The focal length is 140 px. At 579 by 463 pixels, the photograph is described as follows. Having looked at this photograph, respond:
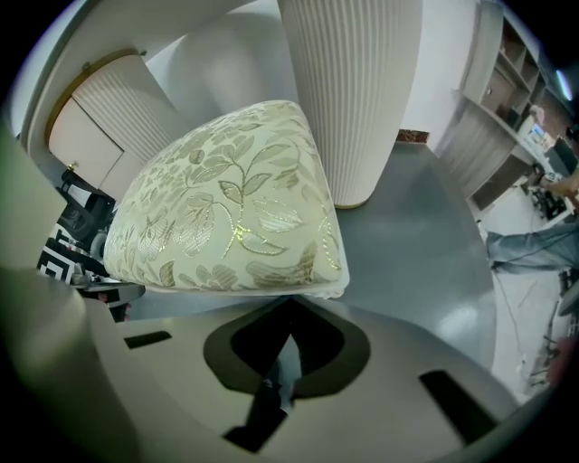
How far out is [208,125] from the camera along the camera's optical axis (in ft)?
0.471

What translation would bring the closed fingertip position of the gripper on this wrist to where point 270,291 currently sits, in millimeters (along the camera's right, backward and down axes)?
(-6, 20, -12)

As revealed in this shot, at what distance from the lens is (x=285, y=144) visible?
3.62 inches

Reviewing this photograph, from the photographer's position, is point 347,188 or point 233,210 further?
point 347,188

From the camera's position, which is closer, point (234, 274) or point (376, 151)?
point (234, 274)

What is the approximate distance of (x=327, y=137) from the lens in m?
0.292

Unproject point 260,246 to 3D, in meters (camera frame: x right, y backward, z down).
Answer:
(-0.016, -0.071, 0.009)

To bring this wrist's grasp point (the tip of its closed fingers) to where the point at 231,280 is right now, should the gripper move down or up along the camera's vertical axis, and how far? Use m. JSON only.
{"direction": "up", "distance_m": 0.024}

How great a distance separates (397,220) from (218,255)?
1.986ft

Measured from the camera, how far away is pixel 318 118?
0.262 metres

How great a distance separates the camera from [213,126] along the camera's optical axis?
0.134 m

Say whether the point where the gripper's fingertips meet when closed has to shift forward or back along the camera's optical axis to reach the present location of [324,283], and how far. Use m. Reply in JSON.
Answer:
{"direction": "back", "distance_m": 0.023}

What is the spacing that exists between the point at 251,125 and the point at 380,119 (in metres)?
0.293

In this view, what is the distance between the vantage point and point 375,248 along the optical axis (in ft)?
1.432

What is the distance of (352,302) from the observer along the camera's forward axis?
1.265 feet

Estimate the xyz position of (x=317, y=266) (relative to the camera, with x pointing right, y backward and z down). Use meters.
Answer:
(0.014, -0.069, 0.019)

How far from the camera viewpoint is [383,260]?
16.34 inches

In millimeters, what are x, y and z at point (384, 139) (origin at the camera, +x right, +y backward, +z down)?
(238, -269, -230)

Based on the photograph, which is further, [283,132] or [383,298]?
[383,298]

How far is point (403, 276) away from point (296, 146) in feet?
1.737

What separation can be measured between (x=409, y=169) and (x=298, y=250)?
0.831 meters

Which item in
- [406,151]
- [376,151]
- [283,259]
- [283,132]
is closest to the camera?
[283,259]

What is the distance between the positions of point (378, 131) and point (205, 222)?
0.382m

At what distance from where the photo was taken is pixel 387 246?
1.408 ft

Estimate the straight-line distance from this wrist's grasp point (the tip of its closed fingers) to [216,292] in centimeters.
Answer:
5.1

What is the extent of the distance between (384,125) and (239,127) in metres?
0.320

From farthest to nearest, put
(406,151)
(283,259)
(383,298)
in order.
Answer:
(406,151) → (383,298) → (283,259)
